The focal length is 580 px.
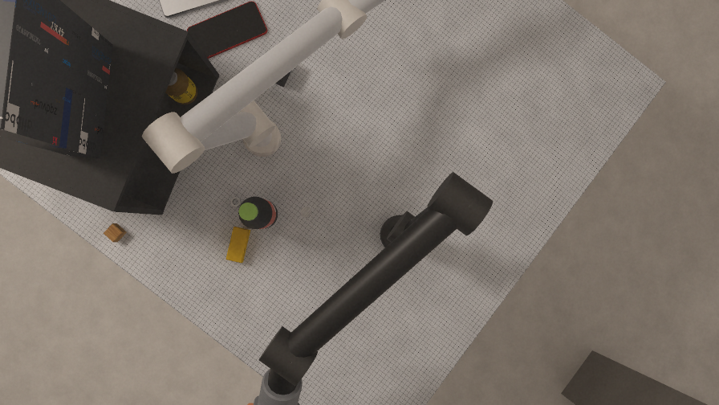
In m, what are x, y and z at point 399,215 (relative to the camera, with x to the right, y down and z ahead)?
(0.081, 0.027, 1.182)

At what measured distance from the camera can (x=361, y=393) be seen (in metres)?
1.196

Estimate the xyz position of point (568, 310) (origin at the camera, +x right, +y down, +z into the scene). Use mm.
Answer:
(713, 368, 1966)

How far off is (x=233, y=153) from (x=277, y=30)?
10.87 inches

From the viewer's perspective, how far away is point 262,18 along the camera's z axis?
121.0cm

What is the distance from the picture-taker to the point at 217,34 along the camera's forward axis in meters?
1.202

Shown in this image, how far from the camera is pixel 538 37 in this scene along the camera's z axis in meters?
1.247

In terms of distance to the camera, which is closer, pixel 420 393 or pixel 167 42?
pixel 167 42

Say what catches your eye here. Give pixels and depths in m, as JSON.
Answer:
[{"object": "block", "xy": [115, 232], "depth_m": 1.156}, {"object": "bottle", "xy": [181, 87], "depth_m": 1.097}, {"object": "phone", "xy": [229, 29], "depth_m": 1.204}]

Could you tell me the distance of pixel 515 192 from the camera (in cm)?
123.0

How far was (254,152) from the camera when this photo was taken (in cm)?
117.1

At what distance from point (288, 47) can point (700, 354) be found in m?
1.849

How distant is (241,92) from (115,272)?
1279 millimetres

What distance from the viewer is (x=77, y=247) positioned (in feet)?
6.196

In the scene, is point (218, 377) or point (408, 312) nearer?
point (408, 312)

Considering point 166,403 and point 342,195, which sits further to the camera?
point 166,403

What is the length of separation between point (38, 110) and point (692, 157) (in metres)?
2.030

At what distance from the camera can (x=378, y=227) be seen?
3.976ft
